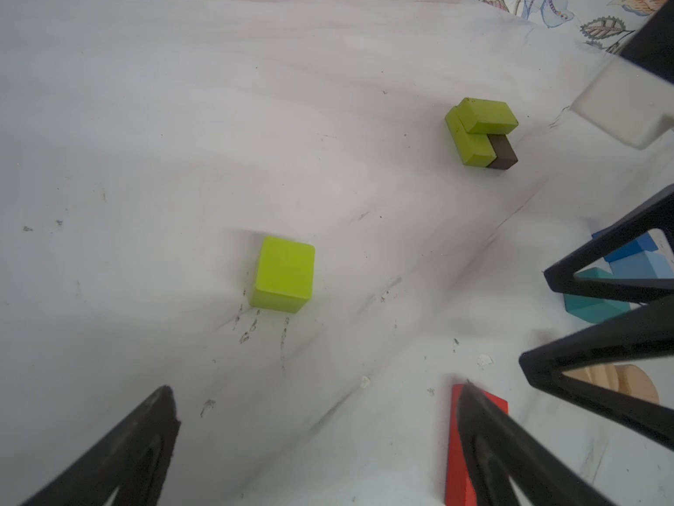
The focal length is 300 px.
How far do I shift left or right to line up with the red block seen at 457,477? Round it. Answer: 8 centimeters right
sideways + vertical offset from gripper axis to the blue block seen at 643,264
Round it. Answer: 31 centimeters right; 6 centimeters down
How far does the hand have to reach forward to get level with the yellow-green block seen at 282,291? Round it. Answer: about 6 centimeters
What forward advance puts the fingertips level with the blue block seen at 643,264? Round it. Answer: about 17 centimeters
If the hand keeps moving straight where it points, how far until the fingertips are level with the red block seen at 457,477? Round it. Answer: about 3 centimeters
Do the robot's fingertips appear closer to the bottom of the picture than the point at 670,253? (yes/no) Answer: yes
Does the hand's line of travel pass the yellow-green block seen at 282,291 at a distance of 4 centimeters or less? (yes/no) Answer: yes
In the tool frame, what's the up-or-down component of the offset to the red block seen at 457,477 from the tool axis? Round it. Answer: 10 centimeters down
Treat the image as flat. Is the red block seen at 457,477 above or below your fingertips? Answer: below
